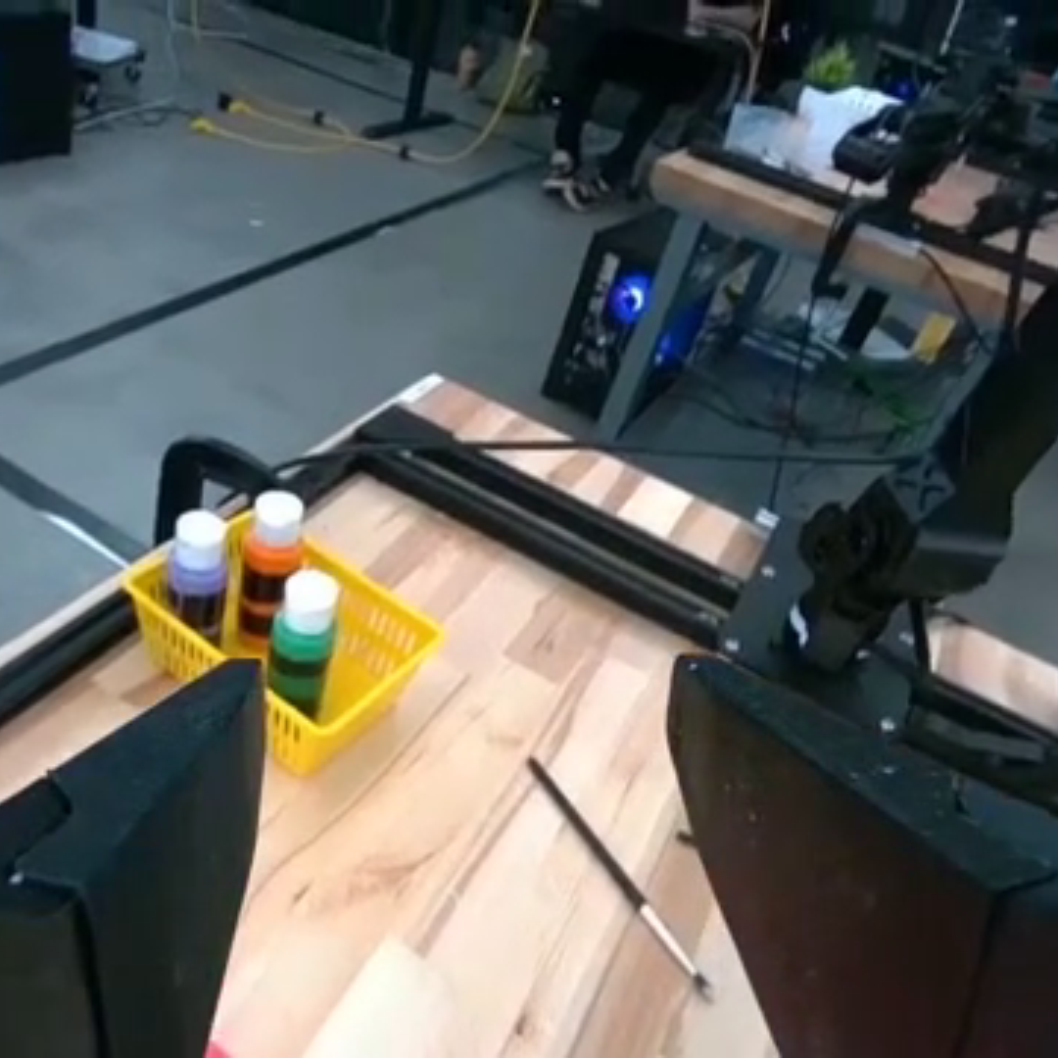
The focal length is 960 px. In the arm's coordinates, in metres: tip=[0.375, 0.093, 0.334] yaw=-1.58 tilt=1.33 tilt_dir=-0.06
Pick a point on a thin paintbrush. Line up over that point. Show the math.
Thin paintbrush: pixel (612, 865)
Where the gripper would land: below the image
Error right in the image ≈ 0.171 m
Error up in the image ≈ 0.245 m
Image right, in the arm's axes = (cos(yaw), sin(yaw)) = (cos(-1.58), sin(-1.58)) = (-0.009, -1.000)
Image up, in the arm's axes = (-sin(yaw), cos(yaw)) = (1.000, -0.009)
Move = error right · image right + error up · image up = 0.171 · (-0.009, -1.000) + 0.245 · (1.000, -0.009) = (0.243, -0.173) m
Goal = tip + move = (0.375, 0.093) + (0.243, -0.173) = (0.618, -0.080) m
Length of the move = √(0.243² + (-0.173)²) = 0.298 m
Lined up before the move (within 0.02 m)? 0.298 ≥ 0.02, so no
